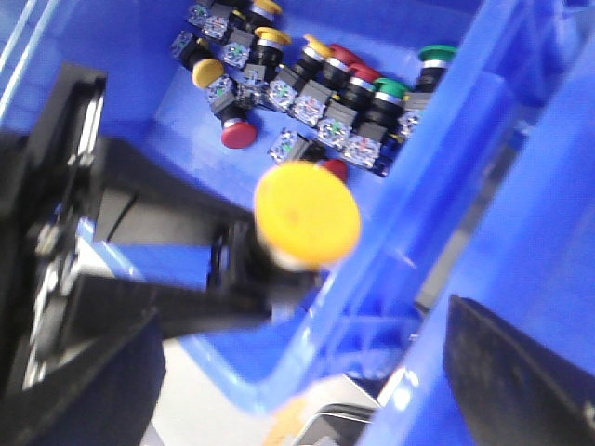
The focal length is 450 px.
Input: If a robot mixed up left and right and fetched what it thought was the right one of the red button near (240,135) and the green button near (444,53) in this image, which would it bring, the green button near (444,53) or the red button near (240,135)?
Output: the red button
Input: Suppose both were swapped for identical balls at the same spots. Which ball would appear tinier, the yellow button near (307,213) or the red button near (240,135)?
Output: the red button
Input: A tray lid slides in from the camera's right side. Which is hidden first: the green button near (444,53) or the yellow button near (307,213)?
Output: the green button
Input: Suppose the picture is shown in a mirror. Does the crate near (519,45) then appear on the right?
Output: no
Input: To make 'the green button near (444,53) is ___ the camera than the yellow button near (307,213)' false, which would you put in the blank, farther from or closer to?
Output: closer to
